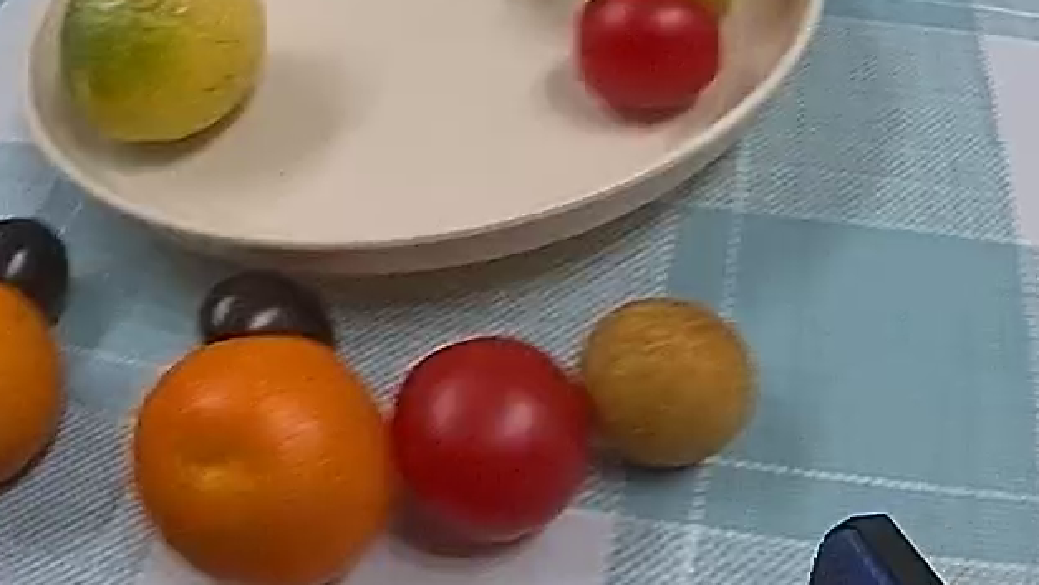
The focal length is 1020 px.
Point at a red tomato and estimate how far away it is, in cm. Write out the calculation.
Pixel: (491, 436)
Edges: (491, 337), (491, 551)
Apparent span = 551 - 337 = 214 px
Real span ≈ 3.6 cm
Depth = focal length × real span / apparent span = 1020 × 3.6 / 214 = 17.2 cm
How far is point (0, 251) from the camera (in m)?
0.222
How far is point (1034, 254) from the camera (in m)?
0.200
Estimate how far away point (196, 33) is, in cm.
24.1
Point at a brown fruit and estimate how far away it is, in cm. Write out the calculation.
Pixel: (663, 380)
Edges: (645, 299), (695, 466)
Apparent span = √((695 - 645)² + (466 - 299)²) = 174 px
Real span ≈ 3.1 cm
Depth = focal length × real span / apparent span = 1020 × 3.1 / 174 = 18.2 cm
